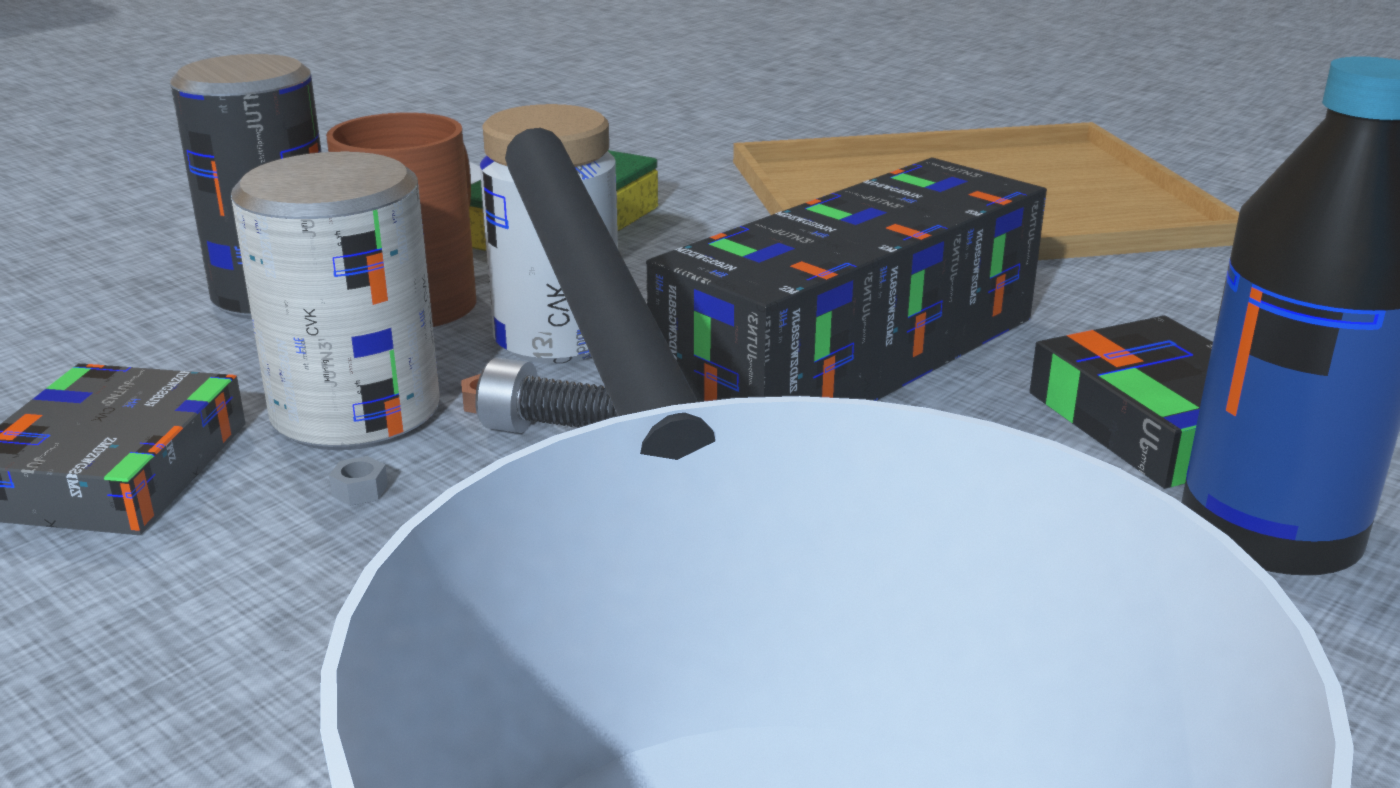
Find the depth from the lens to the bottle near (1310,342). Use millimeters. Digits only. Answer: 445
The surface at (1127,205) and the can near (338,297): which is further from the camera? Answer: surface at (1127,205)
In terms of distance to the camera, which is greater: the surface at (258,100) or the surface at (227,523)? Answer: surface at (258,100)
